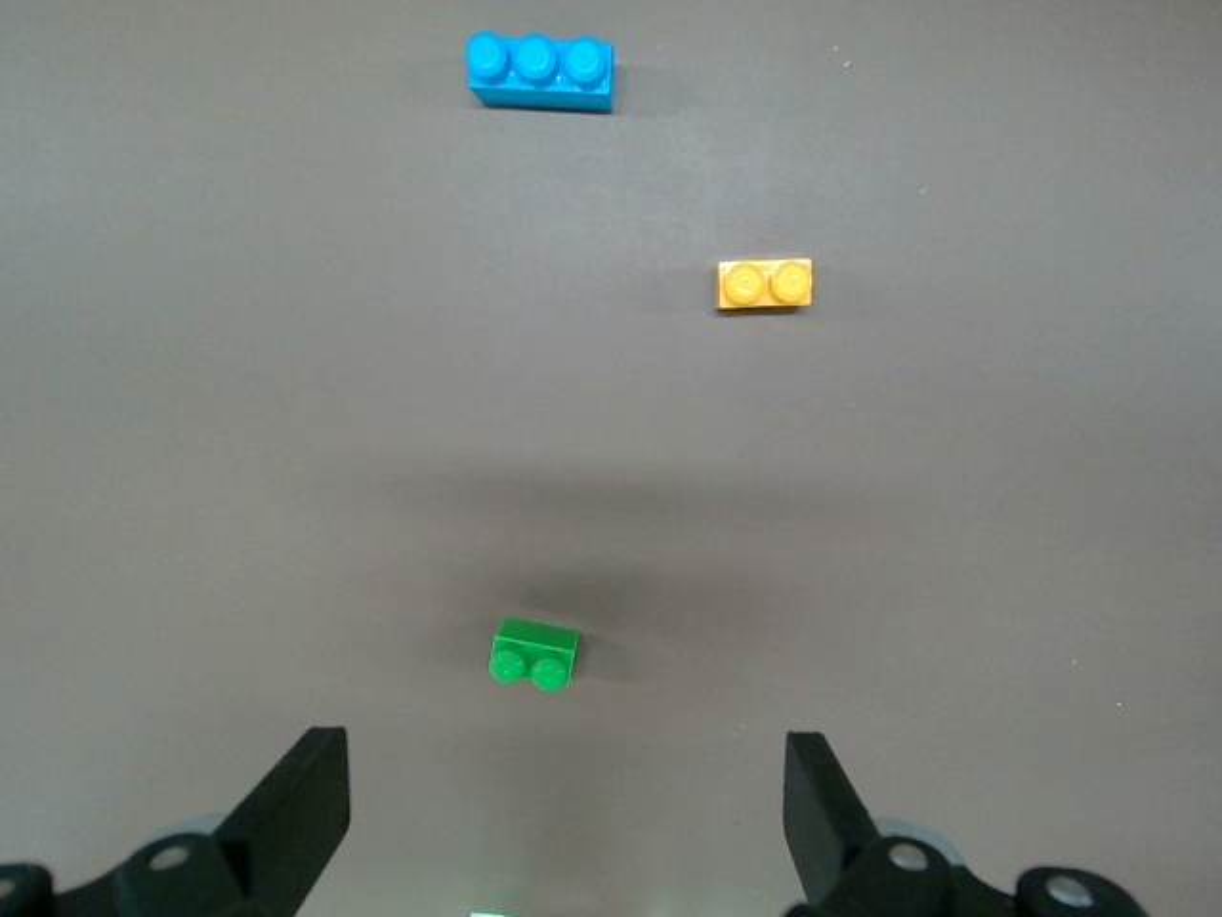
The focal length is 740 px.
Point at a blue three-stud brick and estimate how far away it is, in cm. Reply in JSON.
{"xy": [543, 69], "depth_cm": 46.7}
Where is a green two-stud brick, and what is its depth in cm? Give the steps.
Location: (537, 654)
Edges: (491, 646), (575, 664)
Span in the image = √((575 − 491)² + (664 − 646)²) = 86 px
True span ≈ 6.5 cm
Distance = focal length × true span / span in the image = 740 × 6.5 / 86 = 55.9 cm
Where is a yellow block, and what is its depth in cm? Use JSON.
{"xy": [764, 285], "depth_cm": 49.1}
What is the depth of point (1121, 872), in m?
0.62
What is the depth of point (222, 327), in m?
0.56
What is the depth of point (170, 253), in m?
0.55
